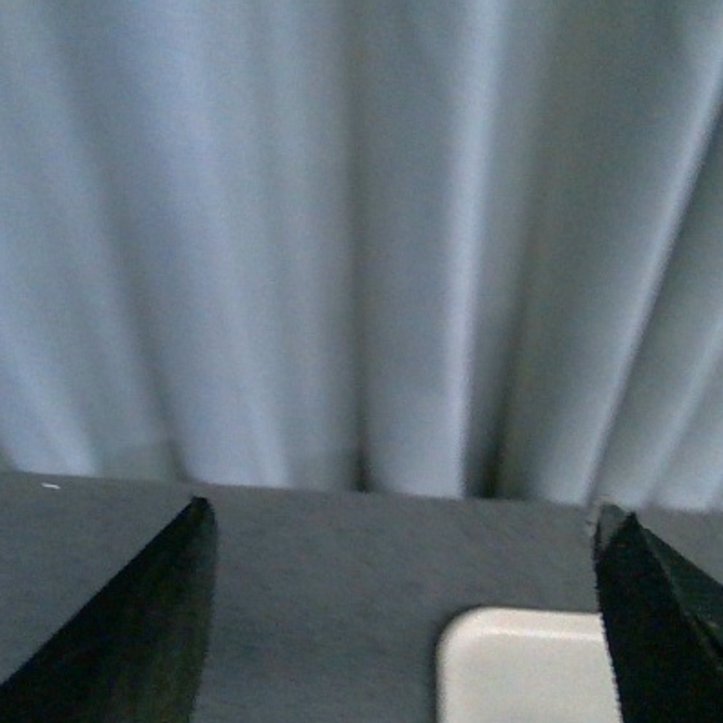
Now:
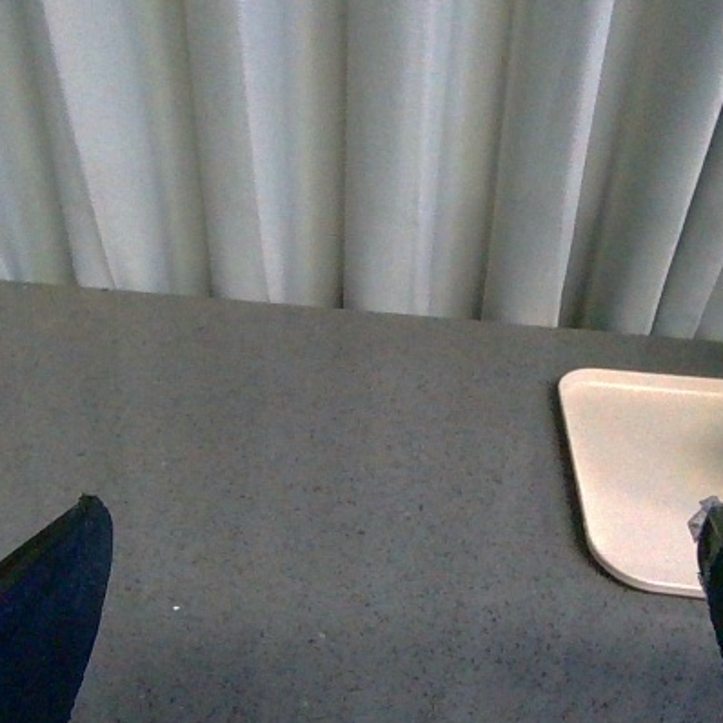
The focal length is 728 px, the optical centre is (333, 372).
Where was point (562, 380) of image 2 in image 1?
[448, 628]
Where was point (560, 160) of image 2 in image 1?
[433, 301]
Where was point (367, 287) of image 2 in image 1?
[190, 454]
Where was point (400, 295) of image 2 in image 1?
[237, 461]
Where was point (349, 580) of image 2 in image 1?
out of view
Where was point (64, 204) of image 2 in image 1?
out of view
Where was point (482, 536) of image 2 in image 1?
out of view
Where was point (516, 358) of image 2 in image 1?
[395, 561]
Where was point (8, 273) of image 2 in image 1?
out of view
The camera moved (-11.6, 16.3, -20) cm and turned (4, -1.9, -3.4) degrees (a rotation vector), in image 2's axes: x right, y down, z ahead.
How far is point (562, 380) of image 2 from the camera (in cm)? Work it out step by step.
Match in image 1: (448, 628)
Lens distortion: small
Corrected for the turn = (448, 628) rotated by (-4, 1.9, 3.4) degrees = (459, 696)
Parallax in y = 696 - 380 = 316 px
Pixels from centre = 696 - 372 = 324 px
Depth = (focal length · move down - pixels from centre · move ahead) / parallax = (728 · 16.3 - 324 · (-20)) / 316 = (11866.4 - (-6480)) / 316 = 18346.4 / 316 = 58.1 cm
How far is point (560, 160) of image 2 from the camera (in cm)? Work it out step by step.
Match in image 1: (433, 301)
Lens distortion: small
Corrected for the turn = (433, 301) rotated by (-4, 1.9, 3.4) degrees = (460, 359)
Parallax in y = 359 - 160 = 199 px
Pixels from centre = 359 - 372 = -13 px
Depth = (focal length · move down - pixels from centre · move ahead) / parallax = (728 · 16.3 - (-13) · (-20)) / 199 = (11866.4 - 260) / 199 = 11606.4 / 199 = 58.3 cm
